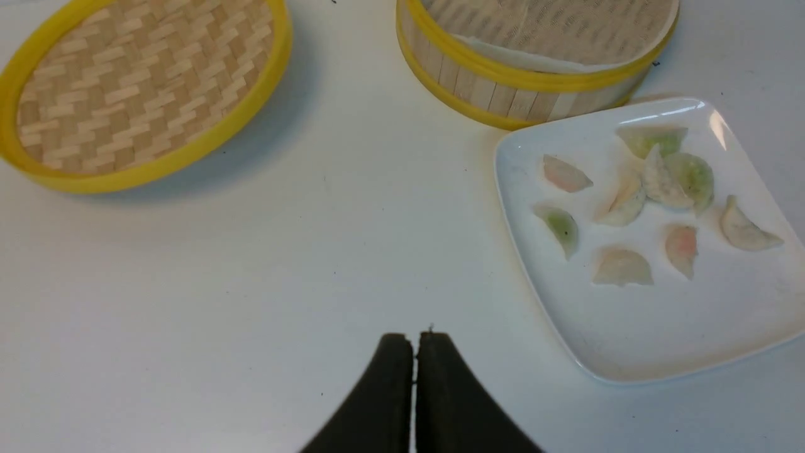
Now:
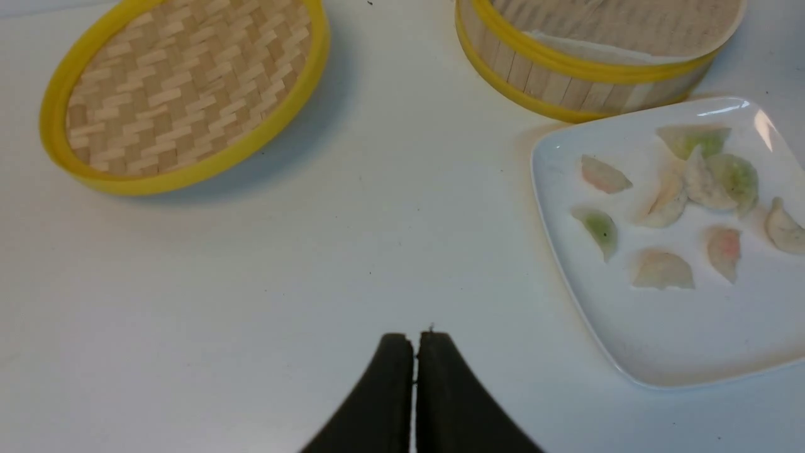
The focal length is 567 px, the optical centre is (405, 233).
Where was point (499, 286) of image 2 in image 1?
[463, 284]
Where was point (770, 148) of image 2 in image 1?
[724, 147]
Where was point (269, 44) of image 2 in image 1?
[231, 42]
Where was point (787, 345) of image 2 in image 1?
[741, 339]
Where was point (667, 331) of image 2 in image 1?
[627, 326]
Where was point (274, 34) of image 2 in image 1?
[236, 31]
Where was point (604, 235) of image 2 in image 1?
[565, 233]
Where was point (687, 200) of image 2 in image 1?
[645, 198]
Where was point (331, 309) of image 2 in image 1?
[294, 309]
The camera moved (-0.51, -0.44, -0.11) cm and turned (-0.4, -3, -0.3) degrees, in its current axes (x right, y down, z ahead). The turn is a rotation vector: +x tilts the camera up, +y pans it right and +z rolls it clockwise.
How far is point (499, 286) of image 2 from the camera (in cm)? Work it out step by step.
Match in image 1: (463, 284)
Lens distortion: small
Corrected for the turn = (463, 284) rotated by (0.4, 3, 0.3) degrees = (493, 281)
Shift in x = 493 - 499 = -6 px, too small to triangulate
Depth by eye ~ 46.1 cm
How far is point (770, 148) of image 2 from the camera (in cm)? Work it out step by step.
Match in image 1: (724, 147)
Lens distortion: small
Corrected for the turn = (724, 147) rotated by (0.4, 3, 0.3) degrees = (765, 142)
Shift in y = 142 - 148 = -6 px, too small to triangulate
Depth by eye ~ 51.7 cm
